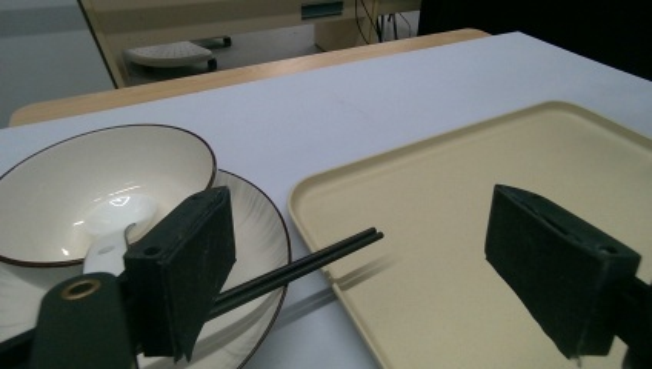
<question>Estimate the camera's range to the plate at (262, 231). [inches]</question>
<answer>Roughly 9.1 in from the viewpoint.</answer>
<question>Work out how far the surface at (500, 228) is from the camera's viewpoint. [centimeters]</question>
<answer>Estimated at 8.9 cm.</answer>
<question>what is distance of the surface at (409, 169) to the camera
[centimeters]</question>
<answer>It's roughly 30.8 cm from the lens.</answer>
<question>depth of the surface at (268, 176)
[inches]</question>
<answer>About 11.7 in.</answer>
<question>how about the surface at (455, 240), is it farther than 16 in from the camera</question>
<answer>nope</answer>
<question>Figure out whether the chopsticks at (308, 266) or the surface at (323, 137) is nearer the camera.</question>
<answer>The chopsticks at (308, 266) is in front.</answer>
